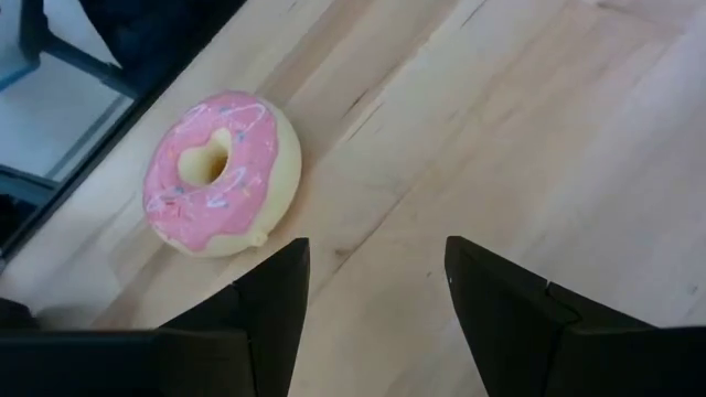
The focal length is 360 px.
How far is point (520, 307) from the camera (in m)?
0.07
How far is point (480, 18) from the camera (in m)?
0.18
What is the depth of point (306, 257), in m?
0.10
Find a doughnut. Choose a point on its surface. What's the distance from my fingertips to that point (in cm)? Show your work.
Where the fingertips would meet: pixel (385, 259), depth ~ 10.9 cm
Doughnut: pixel (224, 171), depth ~ 17.2 cm
Ahead = object depth - fingertip depth = 17.2 - 10.9 = 6.3 cm
Right of the fingertips ~ -7.1 cm
Down from the fingertips ~ -3.1 cm
Straight-line distance = sqrt(ahead**2 + right**2 + down**2) = sqrt(6.3**2 + (-7.1)**2 + (-3.1)**2) = 10.0 cm
